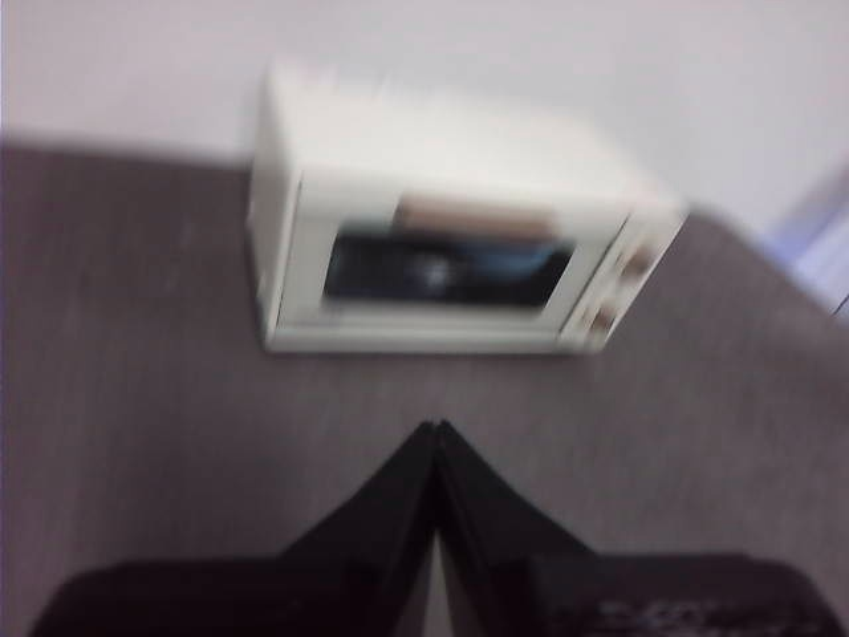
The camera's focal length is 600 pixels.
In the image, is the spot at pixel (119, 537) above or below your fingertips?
The spot at pixel (119, 537) appears below the fingertips in the image.

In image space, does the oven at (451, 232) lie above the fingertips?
Yes.

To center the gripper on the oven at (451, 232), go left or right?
Confirmed: right.

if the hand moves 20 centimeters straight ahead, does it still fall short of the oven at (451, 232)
Yes

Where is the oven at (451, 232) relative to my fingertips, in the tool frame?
Go 1.3 centimeters right, 3.4 centimeters down and 37.9 centimeters forward.

